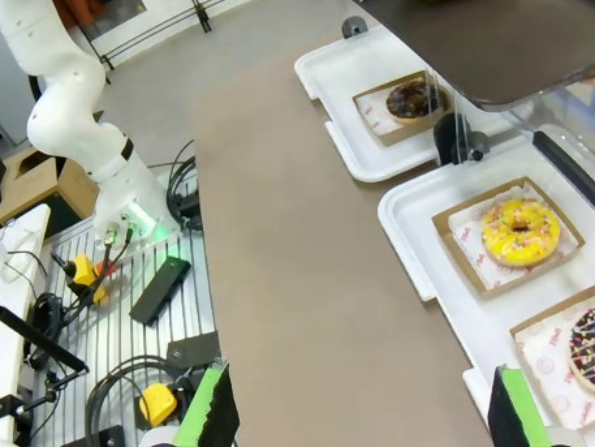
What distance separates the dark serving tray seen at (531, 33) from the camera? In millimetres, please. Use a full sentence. The dark serving tray seen at (531, 33) appears at a camera distance of 451 mm.
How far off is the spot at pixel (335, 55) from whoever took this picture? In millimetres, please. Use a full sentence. From where the picture was taken, the spot at pixel (335, 55) is about 970 mm away.
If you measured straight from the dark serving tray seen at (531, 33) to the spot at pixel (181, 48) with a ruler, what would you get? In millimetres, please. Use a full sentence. The distance separating the dark serving tray seen at (531, 33) and the spot at pixel (181, 48) is roughly 3719 mm.
